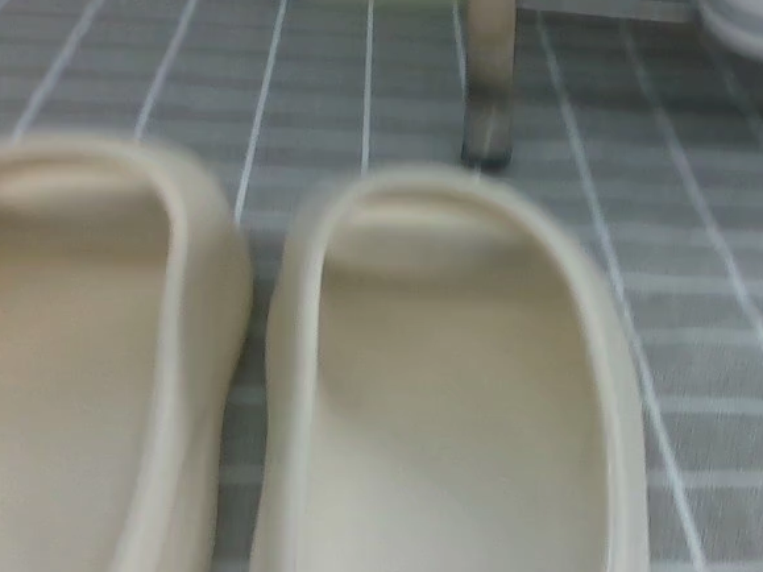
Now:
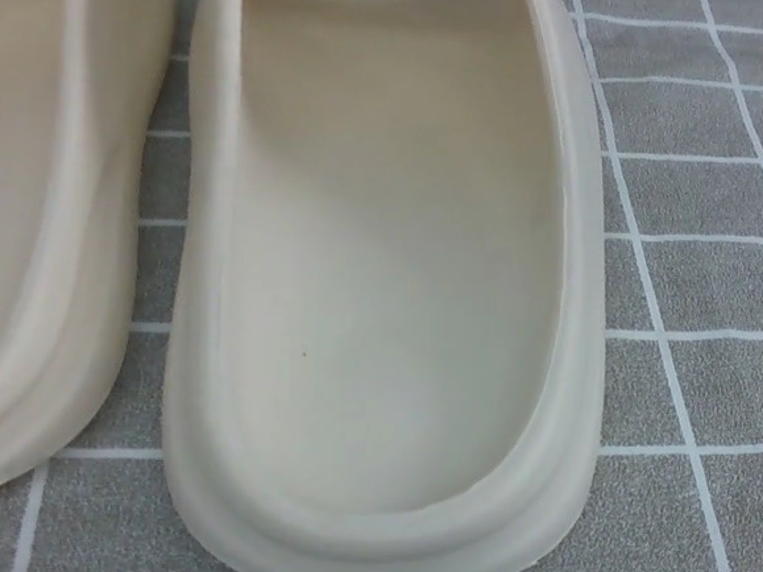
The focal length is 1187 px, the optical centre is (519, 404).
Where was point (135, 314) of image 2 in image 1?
[213, 559]
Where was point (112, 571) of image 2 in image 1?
out of view
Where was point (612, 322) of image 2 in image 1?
[656, 562]
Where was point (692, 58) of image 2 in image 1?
[723, 314]
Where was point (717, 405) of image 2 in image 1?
out of view
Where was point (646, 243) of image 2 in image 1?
[685, 488]
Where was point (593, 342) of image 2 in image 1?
out of view
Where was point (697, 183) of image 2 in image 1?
[731, 429]
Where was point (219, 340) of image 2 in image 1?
out of view
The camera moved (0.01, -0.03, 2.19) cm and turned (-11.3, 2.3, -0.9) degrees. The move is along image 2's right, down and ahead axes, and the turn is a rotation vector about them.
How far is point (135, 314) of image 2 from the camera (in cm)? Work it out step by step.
Same point in image 1: (213, 559)
Lens distortion: small
Without the rotation = (213, 559) rotated by (11.3, -2.3, 0.9) degrees = (163, 319)
Disparity in x = 163 - 135 = 28 px
Pixels from centre = 163 - 519 = -356 px
Depth = (focal length · move right - pixels from centre · move ahead) / disparity = (1187 · 0.01 - (-356) · 2.19) / 28 = (11.87 - (-779.64)) / 28 = 791.51 / 28 = 28.3 cm
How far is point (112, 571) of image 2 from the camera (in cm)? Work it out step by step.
Same point in image 1: out of view, so can't triangulate
Estimated depth ≈ 23.0 cm
